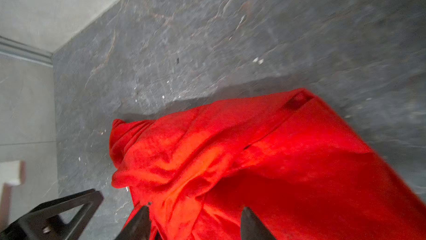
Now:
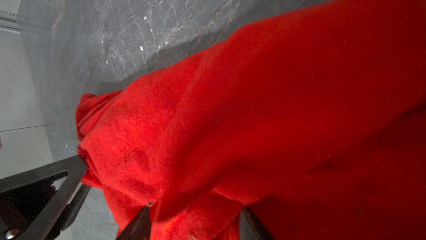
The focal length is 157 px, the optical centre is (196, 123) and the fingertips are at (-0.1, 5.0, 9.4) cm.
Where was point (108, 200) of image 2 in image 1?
[132, 191]
